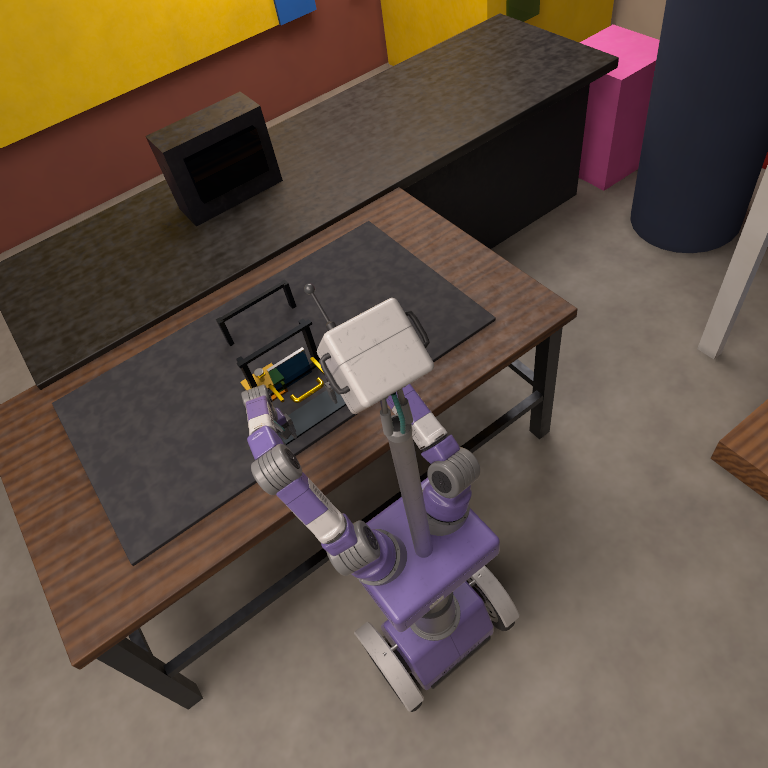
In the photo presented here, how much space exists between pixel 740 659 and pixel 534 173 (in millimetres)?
2760

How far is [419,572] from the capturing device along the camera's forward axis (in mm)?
1765

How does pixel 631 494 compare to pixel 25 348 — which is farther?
pixel 631 494

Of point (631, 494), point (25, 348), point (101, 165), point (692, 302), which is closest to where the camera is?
point (25, 348)

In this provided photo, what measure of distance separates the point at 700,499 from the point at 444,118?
2279mm

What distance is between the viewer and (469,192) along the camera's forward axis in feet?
11.742

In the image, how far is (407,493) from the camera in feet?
4.899

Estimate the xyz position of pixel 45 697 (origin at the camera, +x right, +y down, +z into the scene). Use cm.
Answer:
(-143.2, 132.7, 267.7)

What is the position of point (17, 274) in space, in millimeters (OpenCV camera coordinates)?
(-1754, -524, 3029)

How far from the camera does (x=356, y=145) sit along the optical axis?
3.319m

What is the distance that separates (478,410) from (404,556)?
5.236ft

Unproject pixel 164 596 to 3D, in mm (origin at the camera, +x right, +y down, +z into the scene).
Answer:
(-679, 657, 1956)

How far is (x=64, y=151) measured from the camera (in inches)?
180.06

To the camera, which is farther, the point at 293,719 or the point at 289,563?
the point at 289,563

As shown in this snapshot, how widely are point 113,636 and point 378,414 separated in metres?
1.089

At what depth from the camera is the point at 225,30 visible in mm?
4676

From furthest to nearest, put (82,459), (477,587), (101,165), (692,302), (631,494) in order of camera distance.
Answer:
(101,165) > (692,302) > (631,494) > (477,587) > (82,459)

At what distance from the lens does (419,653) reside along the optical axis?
2.233 meters

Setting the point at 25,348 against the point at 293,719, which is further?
the point at 25,348

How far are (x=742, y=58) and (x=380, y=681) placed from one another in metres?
3.114

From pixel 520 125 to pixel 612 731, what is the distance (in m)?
2.954

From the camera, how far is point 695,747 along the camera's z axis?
225.9cm

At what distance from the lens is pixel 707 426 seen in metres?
3.039
